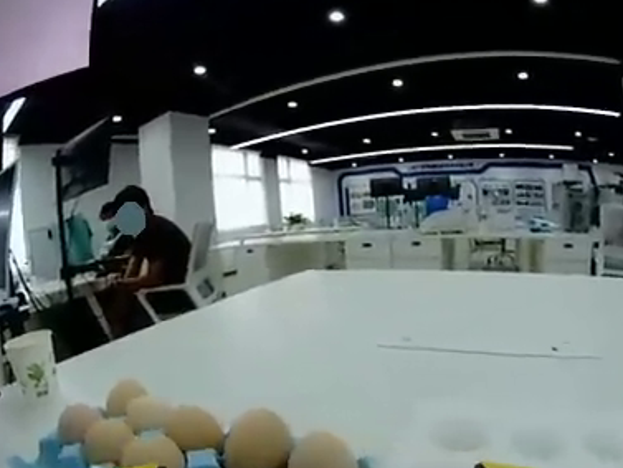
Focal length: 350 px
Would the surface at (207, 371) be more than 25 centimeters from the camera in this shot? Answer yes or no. yes
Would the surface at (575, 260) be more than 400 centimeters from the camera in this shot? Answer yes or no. no
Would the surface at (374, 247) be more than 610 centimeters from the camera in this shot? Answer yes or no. no
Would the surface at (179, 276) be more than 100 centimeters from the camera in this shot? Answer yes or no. yes
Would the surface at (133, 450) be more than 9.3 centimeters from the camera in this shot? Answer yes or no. yes
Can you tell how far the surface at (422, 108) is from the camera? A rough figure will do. Around 491 centimeters.
